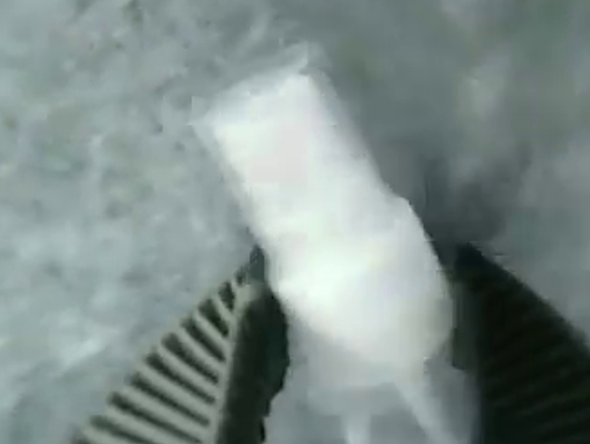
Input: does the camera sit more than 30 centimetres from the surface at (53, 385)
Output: Nope
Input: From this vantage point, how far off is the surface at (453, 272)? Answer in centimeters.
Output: 12.3
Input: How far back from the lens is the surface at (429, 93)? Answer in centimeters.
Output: 11.3
